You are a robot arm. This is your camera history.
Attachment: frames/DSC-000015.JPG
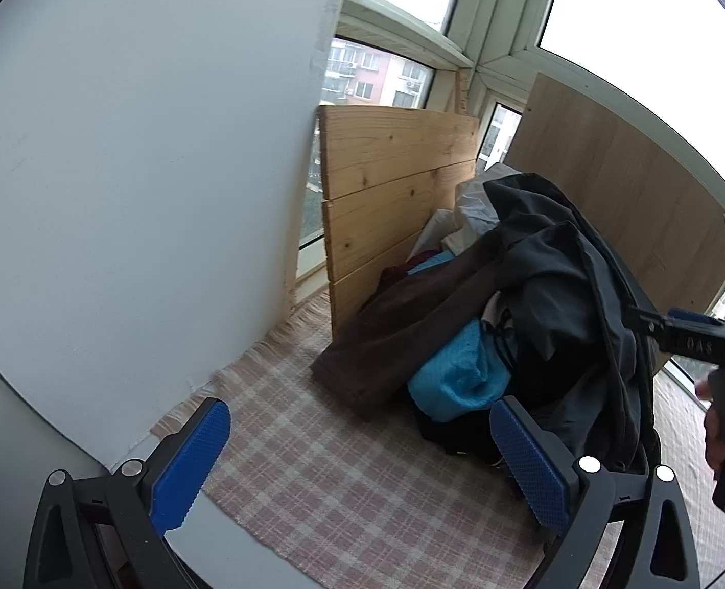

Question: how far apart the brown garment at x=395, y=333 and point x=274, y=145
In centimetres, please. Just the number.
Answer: 20.6

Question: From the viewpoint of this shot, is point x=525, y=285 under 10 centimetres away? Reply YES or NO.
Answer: NO

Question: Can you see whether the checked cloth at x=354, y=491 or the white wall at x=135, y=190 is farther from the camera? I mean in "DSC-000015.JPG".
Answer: checked cloth

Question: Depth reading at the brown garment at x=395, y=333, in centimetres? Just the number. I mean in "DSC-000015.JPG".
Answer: 30.9

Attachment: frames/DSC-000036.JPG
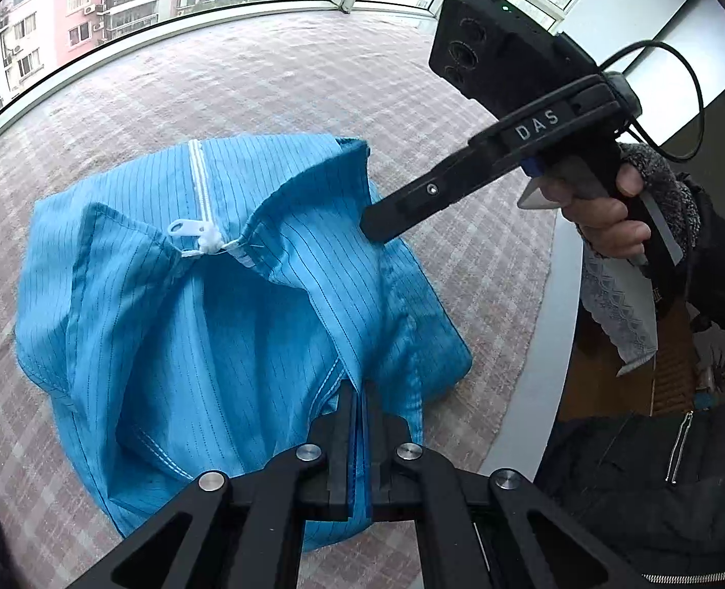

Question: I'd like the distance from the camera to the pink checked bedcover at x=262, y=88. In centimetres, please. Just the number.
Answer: 28.2

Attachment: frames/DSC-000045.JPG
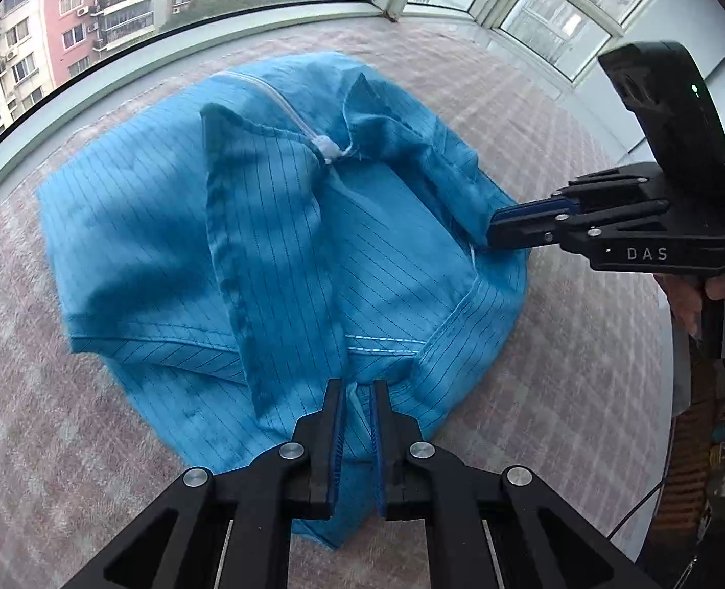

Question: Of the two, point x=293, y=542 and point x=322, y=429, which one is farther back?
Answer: point x=293, y=542

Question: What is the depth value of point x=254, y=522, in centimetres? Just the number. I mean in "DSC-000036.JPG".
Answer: 5.0

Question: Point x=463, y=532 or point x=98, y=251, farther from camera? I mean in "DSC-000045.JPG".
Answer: point x=98, y=251

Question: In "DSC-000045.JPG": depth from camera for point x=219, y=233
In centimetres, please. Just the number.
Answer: 11.8

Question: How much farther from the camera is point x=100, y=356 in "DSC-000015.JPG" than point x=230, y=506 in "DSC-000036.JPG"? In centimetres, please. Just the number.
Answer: 9.9

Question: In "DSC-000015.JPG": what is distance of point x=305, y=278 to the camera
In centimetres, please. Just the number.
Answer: 42.2

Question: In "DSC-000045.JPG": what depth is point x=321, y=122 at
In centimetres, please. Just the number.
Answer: 15.9

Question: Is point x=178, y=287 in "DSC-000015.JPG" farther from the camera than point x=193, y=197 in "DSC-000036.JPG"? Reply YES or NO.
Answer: YES

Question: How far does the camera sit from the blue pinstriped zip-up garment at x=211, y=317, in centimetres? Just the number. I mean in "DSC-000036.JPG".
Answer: 12.6

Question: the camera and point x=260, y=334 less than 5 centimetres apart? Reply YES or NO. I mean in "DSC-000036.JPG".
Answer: NO

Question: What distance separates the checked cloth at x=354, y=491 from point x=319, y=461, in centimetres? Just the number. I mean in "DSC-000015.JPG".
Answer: 4.4

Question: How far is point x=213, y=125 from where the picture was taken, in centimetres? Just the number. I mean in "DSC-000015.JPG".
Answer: 16.0

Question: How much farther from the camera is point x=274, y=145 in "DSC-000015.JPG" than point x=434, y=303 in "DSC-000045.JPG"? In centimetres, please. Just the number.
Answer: 7.5

